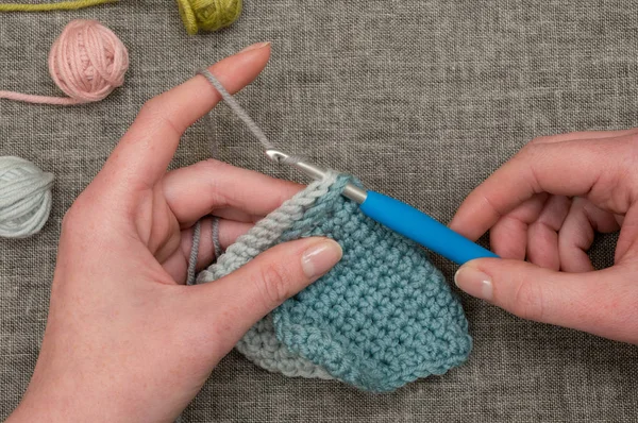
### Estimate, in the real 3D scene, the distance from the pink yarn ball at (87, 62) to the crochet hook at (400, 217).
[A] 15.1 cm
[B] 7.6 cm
A

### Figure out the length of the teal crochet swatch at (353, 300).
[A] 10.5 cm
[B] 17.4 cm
A

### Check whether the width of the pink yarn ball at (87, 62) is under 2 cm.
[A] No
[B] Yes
A

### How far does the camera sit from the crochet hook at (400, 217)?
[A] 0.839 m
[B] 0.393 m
B

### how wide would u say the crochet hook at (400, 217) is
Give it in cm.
1.2 cm

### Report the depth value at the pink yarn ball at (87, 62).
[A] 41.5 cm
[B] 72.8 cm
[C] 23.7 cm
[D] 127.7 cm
A

